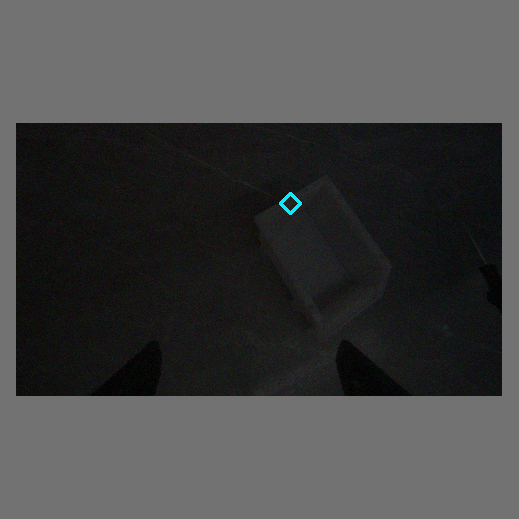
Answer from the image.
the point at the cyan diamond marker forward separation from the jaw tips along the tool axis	17.8 cm
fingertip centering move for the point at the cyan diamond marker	5.3 cm to the right; 2.9 cm up
